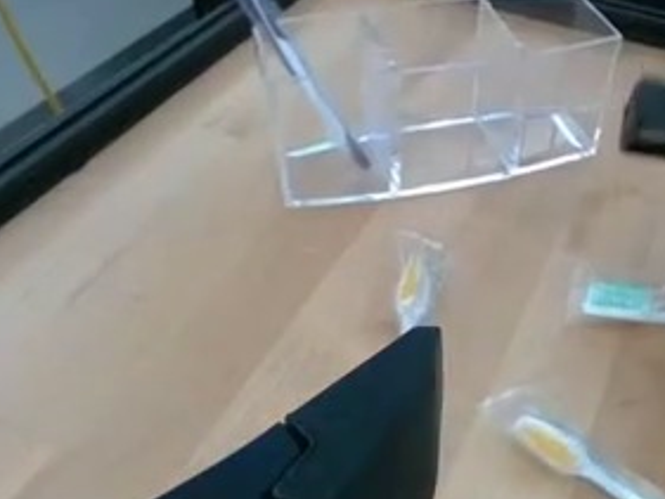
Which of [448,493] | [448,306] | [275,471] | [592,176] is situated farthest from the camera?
[592,176]

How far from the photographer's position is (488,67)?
390 millimetres

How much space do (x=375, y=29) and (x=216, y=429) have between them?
329 mm

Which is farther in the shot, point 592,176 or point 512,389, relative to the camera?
point 592,176

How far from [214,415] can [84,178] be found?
0.174 metres

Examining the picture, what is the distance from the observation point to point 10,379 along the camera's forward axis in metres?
0.347

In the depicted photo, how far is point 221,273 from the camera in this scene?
1.255 ft

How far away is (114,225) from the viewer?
0.412 meters

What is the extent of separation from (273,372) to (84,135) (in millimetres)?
191

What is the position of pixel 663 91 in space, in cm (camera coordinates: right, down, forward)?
(12.6, -6.1, 27.3)

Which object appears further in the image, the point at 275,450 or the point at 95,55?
the point at 95,55

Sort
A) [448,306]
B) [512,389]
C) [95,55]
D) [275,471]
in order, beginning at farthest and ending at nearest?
[95,55] > [448,306] > [512,389] > [275,471]

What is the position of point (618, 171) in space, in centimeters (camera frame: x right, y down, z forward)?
(16.4, -4.5, 41.9)

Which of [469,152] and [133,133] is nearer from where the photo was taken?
[469,152]

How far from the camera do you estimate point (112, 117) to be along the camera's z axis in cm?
46.3

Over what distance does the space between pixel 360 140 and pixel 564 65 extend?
115mm

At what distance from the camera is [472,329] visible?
34.6cm

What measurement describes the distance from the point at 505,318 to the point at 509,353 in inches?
0.81

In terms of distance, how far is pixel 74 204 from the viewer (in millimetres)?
424

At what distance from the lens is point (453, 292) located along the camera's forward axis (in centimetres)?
36.4

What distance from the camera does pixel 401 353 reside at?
0.314ft

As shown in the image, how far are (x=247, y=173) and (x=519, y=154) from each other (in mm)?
151

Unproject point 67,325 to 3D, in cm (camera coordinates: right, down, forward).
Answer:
(-11.2, 3.2, 36.6)
